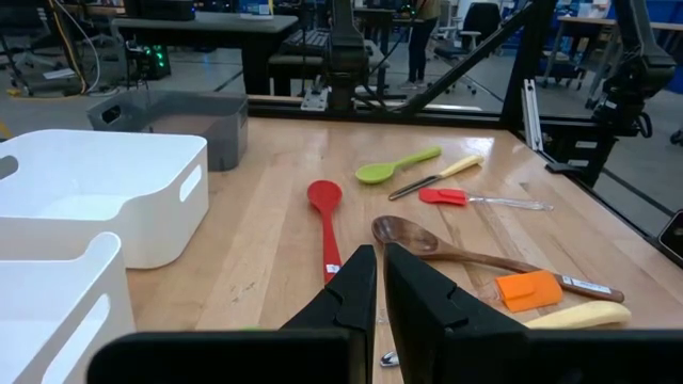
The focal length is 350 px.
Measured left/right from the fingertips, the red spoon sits 0.04 m to the left.
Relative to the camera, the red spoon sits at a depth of 0.43 m.
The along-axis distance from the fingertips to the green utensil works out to 0.37 m.
